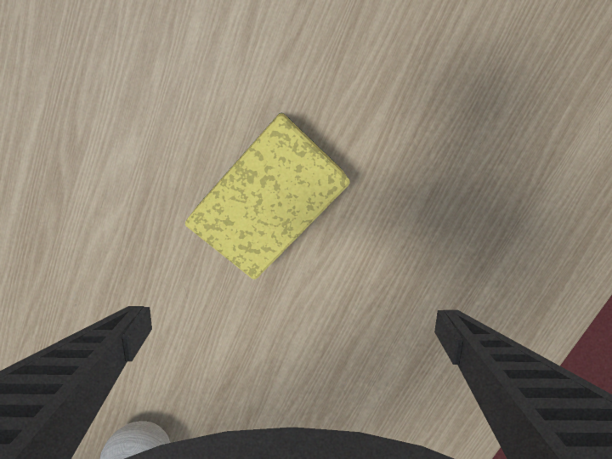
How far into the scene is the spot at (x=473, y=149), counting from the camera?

Around 0.300 m

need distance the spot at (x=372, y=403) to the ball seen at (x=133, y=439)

Around 0.205 m

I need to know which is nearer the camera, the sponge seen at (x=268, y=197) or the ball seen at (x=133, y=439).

The sponge

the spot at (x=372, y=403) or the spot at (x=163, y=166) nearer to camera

The spot at (x=163, y=166)

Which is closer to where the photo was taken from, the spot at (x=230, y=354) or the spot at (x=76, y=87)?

The spot at (x=76, y=87)

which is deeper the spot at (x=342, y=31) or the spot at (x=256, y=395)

The spot at (x=256, y=395)

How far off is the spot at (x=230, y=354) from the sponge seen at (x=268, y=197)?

Around 0.158 m

